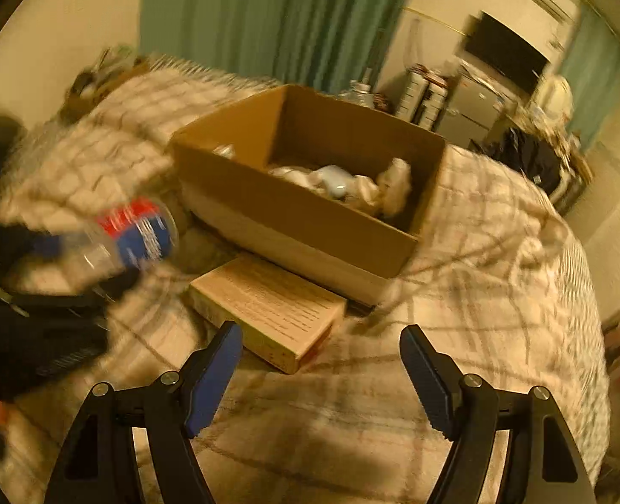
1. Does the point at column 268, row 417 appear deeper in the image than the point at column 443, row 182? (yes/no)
No
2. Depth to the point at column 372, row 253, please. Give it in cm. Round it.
16 centimeters
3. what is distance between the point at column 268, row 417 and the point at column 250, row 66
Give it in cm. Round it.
211 centimeters
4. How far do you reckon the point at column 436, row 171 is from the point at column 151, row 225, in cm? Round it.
25 centimeters
